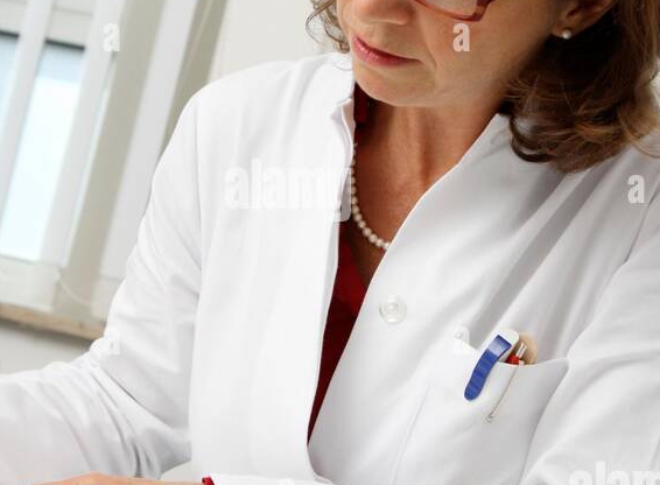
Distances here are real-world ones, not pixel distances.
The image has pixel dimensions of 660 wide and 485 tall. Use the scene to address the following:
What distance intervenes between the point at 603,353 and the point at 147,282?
0.52 meters

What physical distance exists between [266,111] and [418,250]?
267mm

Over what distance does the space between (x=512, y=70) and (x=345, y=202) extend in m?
0.21

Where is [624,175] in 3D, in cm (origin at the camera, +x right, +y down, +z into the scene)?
(28, -6, 124)

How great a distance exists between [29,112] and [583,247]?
63.3 inches

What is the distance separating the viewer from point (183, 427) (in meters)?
1.37

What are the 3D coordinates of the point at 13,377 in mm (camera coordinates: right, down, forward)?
(-303, 129, 1238)

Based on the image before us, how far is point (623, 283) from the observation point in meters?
1.15

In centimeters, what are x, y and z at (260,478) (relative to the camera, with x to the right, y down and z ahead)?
(-5, 18, 101)

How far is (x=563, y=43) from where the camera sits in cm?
134

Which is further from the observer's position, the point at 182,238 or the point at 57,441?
the point at 182,238

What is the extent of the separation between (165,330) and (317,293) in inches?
8.7

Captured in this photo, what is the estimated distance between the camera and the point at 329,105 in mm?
1397

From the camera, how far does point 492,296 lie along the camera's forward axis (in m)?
1.22

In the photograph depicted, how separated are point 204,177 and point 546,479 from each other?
1.69 feet

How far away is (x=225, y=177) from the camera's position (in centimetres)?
137

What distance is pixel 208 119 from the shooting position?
55.9 inches

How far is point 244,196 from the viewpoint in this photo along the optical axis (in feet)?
4.44

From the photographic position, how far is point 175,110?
2451 millimetres
